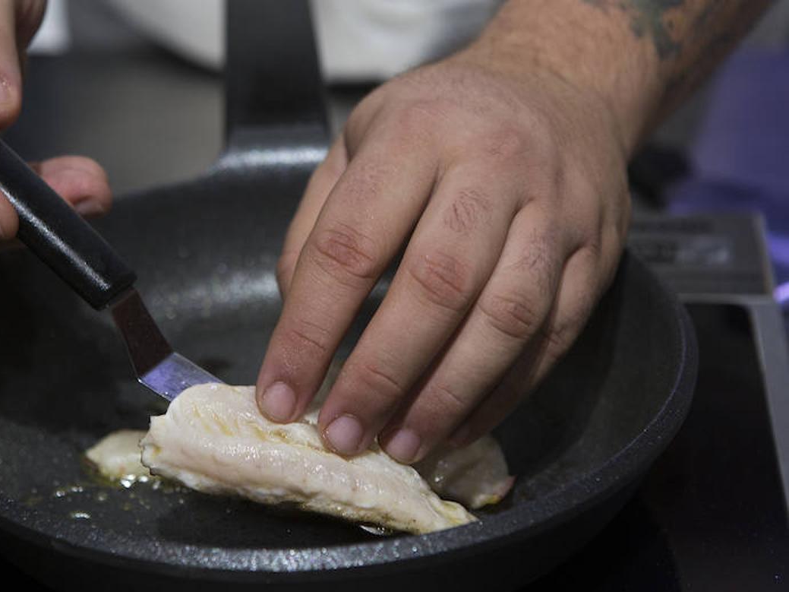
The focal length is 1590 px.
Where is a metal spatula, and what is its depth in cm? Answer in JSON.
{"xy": [44, 226], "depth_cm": 52.2}
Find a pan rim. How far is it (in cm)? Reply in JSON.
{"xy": [314, 555], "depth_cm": 43.4}
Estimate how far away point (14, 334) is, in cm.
61.9
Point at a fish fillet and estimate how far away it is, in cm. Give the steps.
Pixel: (285, 463)
Opposite edges: (153, 423), (473, 519)
Apparent size = √((473 − 153)² + (519 − 423)²) = 334 px
Actual size ≈ 10.5 cm
Distance = focal length × actual size / apparent size = 1590 × 10.5 / 334 = 50.0 cm
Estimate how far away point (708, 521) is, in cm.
54.4
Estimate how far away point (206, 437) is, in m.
0.500
